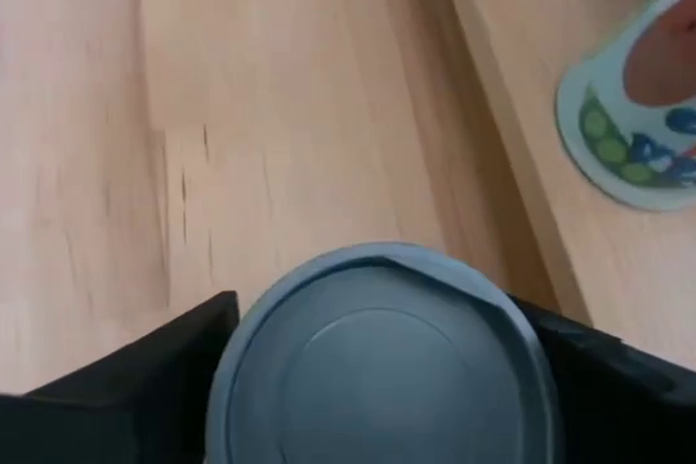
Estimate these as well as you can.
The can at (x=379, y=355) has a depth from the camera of 8 cm.
